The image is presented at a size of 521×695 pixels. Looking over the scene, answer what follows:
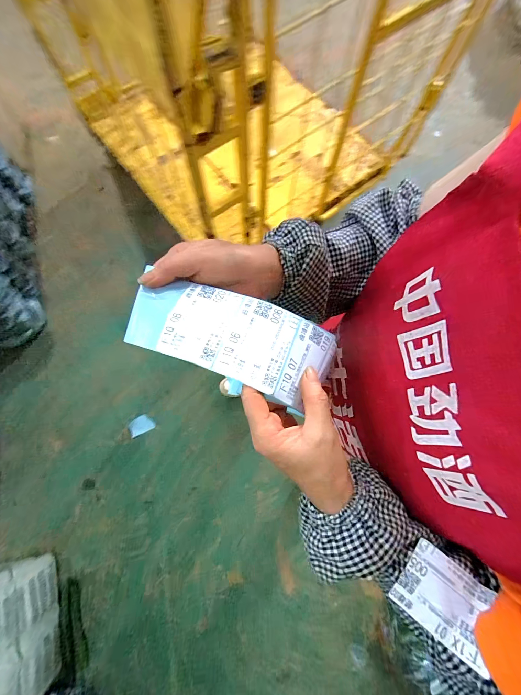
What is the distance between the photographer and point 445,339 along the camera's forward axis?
7.34 inches

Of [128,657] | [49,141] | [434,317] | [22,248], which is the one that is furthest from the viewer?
[49,141]

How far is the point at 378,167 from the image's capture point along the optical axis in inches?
43.85

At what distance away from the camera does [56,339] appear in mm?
1191

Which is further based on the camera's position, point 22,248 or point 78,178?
point 78,178

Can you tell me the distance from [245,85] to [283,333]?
0.550 meters

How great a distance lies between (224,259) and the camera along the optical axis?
0.230 metres

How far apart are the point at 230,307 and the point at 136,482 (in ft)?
3.797

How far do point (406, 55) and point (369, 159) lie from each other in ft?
1.176

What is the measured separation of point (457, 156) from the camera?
1.598 meters

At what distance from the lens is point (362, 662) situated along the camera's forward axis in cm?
103.1

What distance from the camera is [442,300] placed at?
0.193 metres

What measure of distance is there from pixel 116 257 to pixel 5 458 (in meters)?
1.033

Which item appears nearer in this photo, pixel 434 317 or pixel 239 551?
pixel 434 317

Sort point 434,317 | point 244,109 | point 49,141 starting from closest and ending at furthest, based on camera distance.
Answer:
1. point 434,317
2. point 244,109
3. point 49,141

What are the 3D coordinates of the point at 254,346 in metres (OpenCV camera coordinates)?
(-0.005, 0.000, 0.214)

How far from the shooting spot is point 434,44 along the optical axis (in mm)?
739

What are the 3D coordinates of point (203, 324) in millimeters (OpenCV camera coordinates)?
(-46, -18, 217)

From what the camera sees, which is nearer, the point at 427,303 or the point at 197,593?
the point at 427,303

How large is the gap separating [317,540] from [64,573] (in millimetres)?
1349

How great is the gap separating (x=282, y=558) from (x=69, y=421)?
1.070 m

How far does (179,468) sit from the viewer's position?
1.092 m

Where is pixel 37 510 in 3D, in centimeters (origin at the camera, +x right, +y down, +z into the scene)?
(-89.0, 65.4, 103.8)
